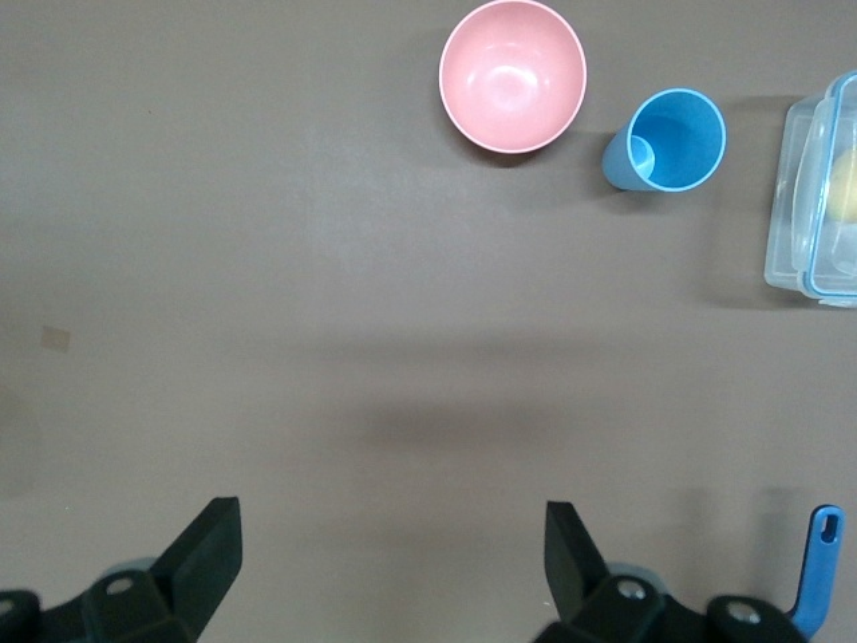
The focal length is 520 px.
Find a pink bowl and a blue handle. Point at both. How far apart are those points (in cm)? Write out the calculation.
Pink bowl: at (513, 63), depth ≈ 50.1 cm
Blue handle: at (825, 532), depth ≈ 49.7 cm
Gap across the image ≈ 54.5 cm
Depth gap = 50.1 - 49.7 = 0.4 cm
Straight-line distance = √(gap across the image² + depth gap²) = √(54.5² + 0.4²) = 54.5 cm
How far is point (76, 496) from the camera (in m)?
0.576
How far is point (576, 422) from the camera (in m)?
0.568
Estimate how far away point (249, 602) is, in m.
0.594
